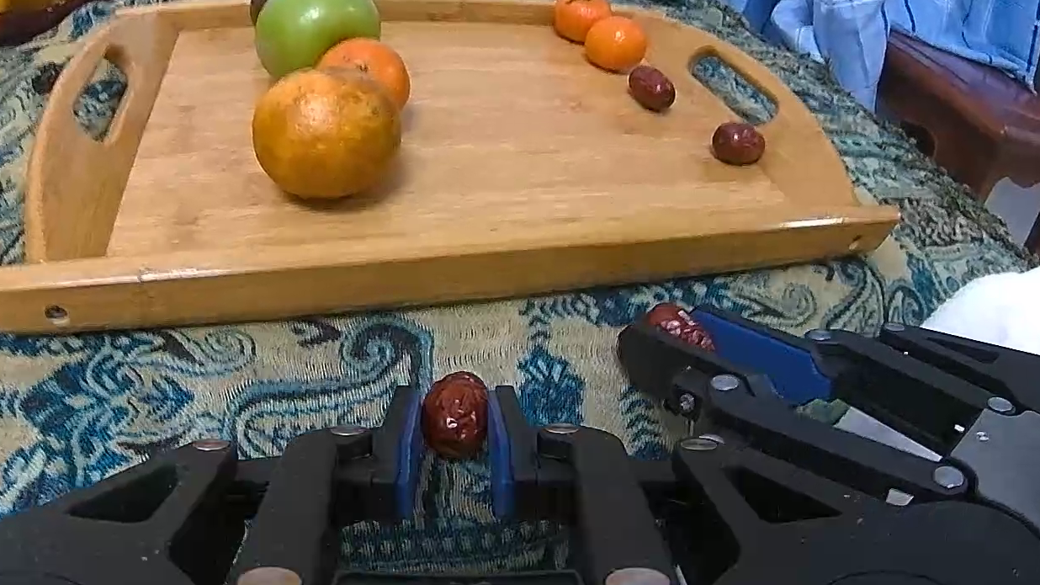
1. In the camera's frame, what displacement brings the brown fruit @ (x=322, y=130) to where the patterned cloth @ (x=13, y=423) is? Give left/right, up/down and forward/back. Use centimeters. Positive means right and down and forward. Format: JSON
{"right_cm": -9.1, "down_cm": 9.1, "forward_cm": -4.7}
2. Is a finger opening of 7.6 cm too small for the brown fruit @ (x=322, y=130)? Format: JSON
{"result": false}
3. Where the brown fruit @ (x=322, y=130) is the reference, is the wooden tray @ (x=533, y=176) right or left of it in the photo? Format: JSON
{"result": "right"}
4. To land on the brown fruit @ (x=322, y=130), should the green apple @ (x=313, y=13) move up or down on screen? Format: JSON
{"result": "down"}
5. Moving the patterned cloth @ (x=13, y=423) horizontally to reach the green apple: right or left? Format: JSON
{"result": "right"}
